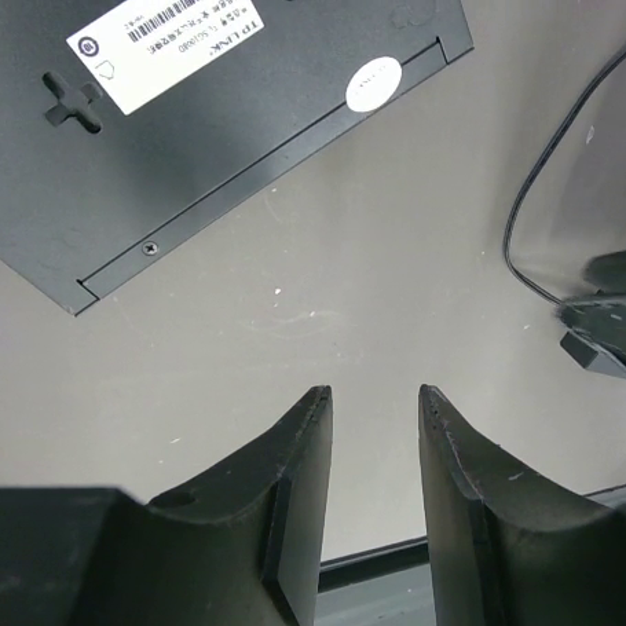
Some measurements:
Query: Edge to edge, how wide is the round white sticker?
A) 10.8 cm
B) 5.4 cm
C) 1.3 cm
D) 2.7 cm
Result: C
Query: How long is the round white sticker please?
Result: 2.0 cm
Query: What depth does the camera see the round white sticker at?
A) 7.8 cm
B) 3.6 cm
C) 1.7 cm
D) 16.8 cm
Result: D
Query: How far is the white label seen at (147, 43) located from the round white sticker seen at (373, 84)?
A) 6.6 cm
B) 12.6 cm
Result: A
